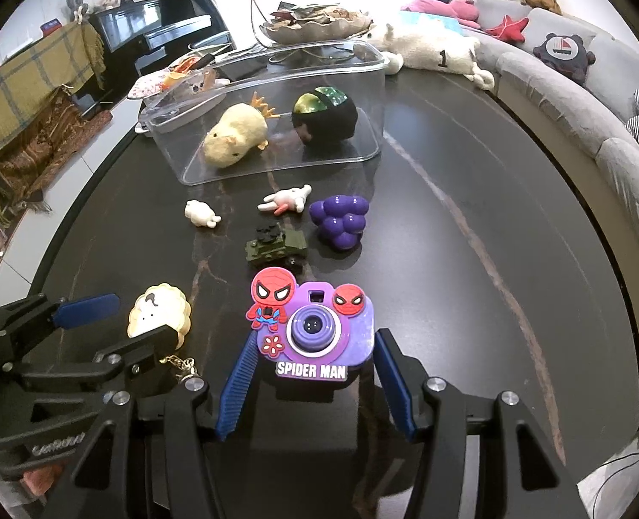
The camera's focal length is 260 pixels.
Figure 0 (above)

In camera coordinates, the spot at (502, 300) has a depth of 0.145 metres.
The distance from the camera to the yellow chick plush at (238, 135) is 0.220 metres.
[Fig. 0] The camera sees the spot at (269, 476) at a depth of 0.105 metres.
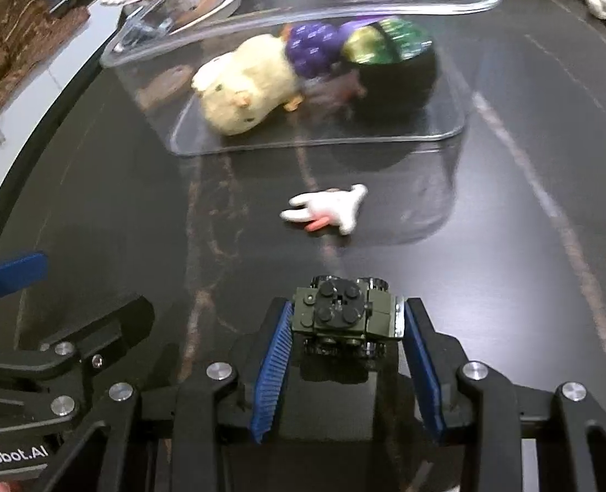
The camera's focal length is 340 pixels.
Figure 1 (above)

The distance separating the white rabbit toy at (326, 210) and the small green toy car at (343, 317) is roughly 0.081 metres.
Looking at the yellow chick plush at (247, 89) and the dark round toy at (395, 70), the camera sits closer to the dark round toy.
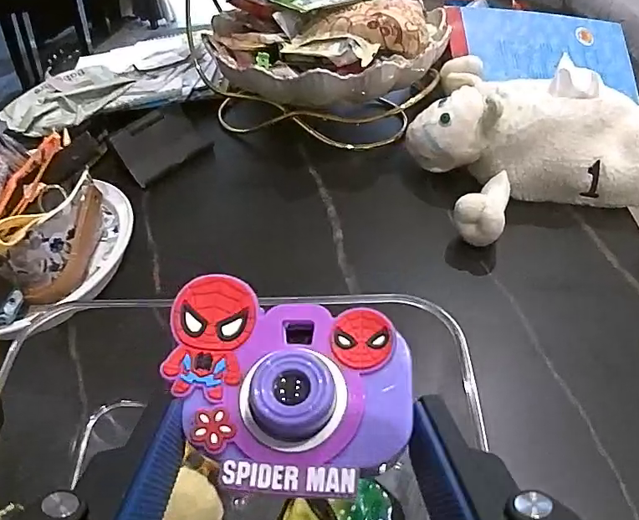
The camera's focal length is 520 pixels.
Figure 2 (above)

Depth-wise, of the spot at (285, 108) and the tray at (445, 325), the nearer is the tray at (445, 325).
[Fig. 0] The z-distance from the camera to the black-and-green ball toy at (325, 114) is 0.204 metres.
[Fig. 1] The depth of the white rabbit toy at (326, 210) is 0.171 metres.
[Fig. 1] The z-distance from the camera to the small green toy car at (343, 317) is 0.101 metres.
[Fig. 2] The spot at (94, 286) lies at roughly 0.380 metres from the camera.
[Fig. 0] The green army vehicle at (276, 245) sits 0.157 metres from the camera.
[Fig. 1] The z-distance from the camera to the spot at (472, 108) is 0.200 metres.
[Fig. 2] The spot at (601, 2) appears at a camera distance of 1.257 metres.
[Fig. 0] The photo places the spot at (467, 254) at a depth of 0.167 metres.
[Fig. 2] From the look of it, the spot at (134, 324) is 0.278 metres from the camera.
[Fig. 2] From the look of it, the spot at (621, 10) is 1.160 metres from the camera.
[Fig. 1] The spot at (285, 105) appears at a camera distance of 0.233 metres.
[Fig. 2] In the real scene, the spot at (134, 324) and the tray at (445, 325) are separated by 0.171 metres, point to point.
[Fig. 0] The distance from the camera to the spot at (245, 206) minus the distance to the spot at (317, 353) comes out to 0.113 metres.
